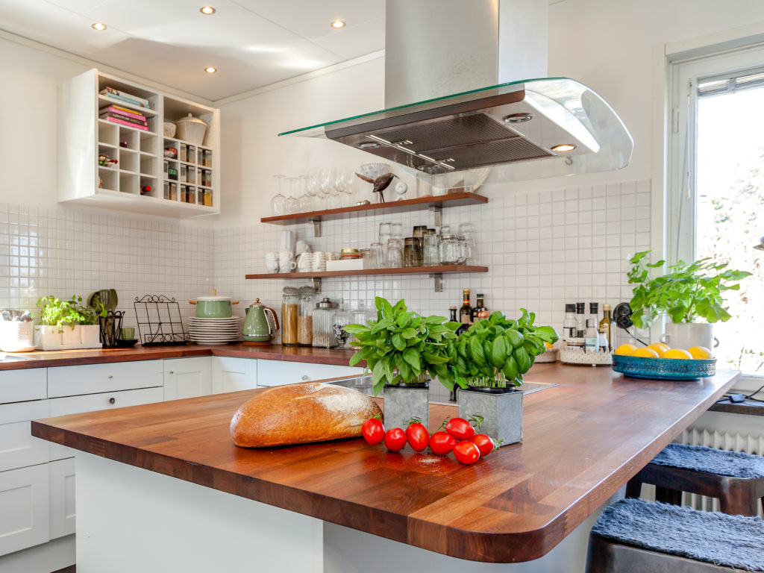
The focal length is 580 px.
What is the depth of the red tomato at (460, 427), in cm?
101.4
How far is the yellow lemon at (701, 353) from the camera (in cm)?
219.7
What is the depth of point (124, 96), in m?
3.480
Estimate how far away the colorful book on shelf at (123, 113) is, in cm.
346.3
